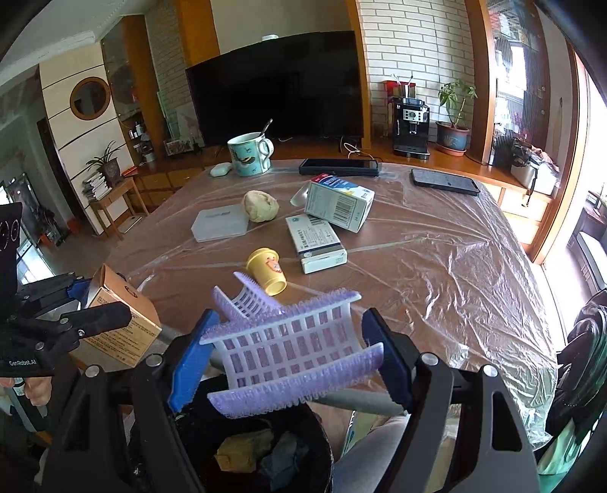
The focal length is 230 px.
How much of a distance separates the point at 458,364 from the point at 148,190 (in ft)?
8.768

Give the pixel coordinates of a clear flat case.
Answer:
[219, 225]

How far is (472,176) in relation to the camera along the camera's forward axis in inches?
38.45

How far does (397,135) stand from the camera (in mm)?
1152

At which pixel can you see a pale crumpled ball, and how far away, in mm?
(260, 205), 316 mm

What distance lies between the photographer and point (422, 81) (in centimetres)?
110.4

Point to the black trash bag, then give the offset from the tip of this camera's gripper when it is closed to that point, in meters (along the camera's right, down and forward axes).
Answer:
(265, 455), offset (-0.044, 0.300, 0.156)

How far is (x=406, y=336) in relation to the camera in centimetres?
8.4

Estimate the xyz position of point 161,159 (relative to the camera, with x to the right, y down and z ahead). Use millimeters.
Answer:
(-1417, -1057, 2111)

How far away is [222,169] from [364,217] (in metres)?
0.384

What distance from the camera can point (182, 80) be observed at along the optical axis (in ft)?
5.379

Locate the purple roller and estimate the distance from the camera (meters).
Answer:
[291,349], 0.095 meters

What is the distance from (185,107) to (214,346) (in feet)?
8.327

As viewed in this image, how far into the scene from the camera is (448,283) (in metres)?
0.213

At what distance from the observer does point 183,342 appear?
84 millimetres

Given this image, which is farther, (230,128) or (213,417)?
(230,128)

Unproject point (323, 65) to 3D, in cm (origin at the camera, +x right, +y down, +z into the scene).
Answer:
(19.1, -113.1, 103.6)

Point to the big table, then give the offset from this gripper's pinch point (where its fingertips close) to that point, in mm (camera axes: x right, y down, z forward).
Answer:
(436, 272), offset (162, -18, 98)

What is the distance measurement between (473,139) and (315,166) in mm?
1578

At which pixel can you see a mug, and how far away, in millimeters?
(249,155), 454 millimeters

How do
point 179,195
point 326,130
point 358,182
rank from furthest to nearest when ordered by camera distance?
point 326,130 > point 179,195 > point 358,182

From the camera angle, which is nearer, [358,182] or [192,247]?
[192,247]

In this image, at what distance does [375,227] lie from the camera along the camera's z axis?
0.300 metres
